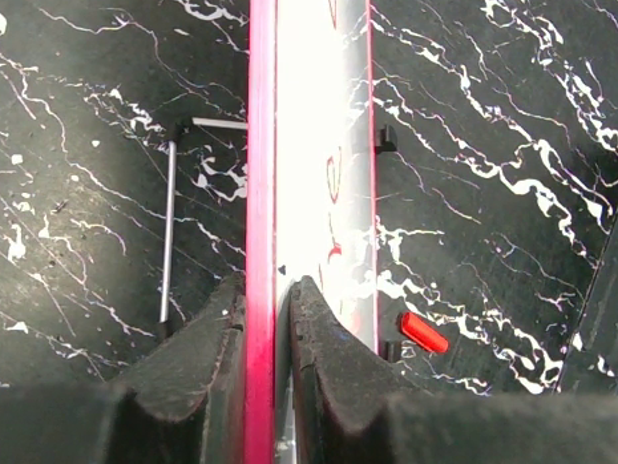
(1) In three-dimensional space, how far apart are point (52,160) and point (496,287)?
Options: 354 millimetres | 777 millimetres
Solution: 354 millimetres
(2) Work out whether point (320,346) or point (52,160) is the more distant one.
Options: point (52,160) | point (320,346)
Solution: point (52,160)
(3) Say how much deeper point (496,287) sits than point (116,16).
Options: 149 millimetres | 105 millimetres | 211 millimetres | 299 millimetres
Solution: 105 millimetres
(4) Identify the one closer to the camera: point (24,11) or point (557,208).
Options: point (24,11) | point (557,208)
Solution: point (24,11)
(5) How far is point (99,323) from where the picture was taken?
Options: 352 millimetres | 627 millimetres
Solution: 352 millimetres
